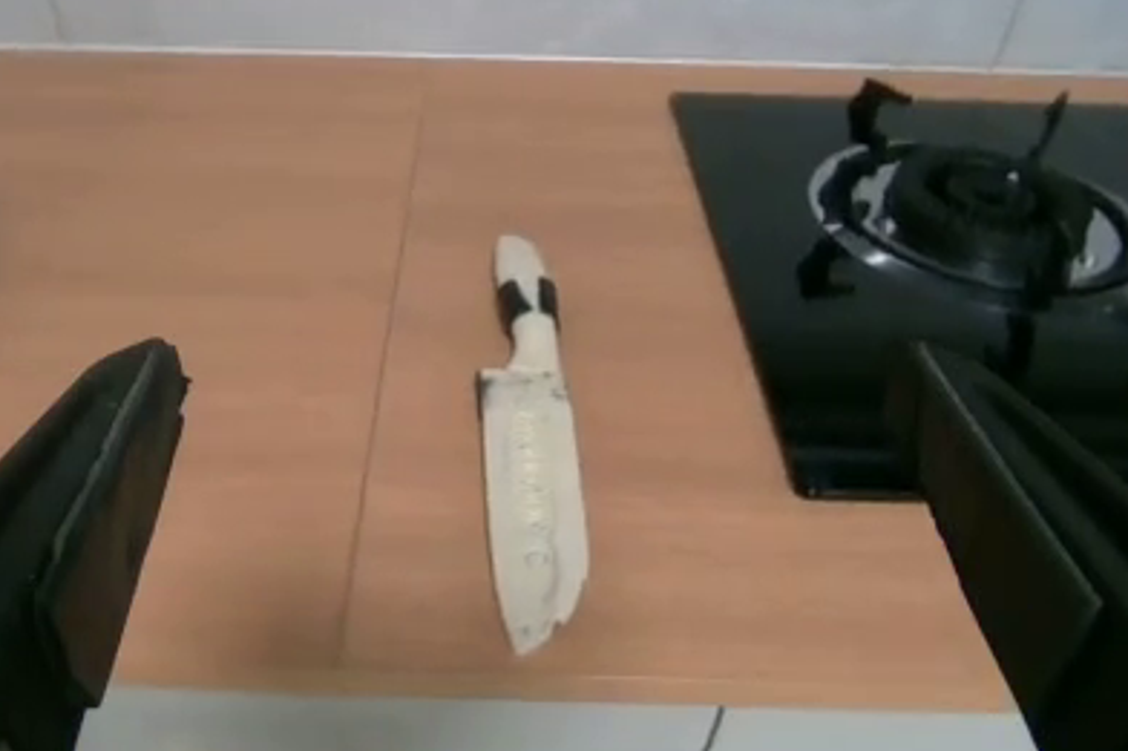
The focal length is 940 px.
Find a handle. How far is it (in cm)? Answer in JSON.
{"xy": [522, 280], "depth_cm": 49.5}
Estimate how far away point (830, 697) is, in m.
0.348
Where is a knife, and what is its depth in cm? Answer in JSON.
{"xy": [536, 536], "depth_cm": 37.9}
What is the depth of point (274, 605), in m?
0.364
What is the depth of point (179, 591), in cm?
36.7
